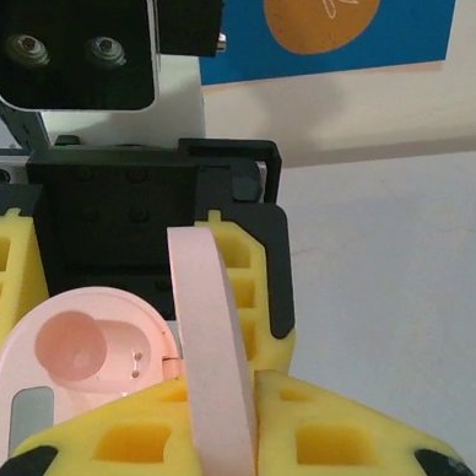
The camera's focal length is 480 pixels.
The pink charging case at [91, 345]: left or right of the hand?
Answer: left
